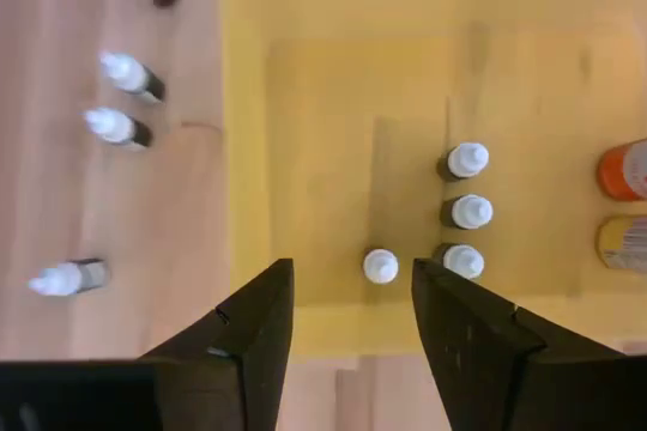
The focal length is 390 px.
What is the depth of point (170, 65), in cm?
24.7
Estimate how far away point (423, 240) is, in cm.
23.9
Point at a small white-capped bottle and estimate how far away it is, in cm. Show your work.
Pixel: (132, 78)
Opposite edges: (124, 91), (139, 62)
Size in the image = sqrt((139 - 124)^2 + (91 - 62)^2) = 33 px
Physical size: about 1.8 cm
Depth = focal length * physical size / size in the image = 390 * 1.8 / 33 = 21.3 cm
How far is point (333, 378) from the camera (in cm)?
23.7
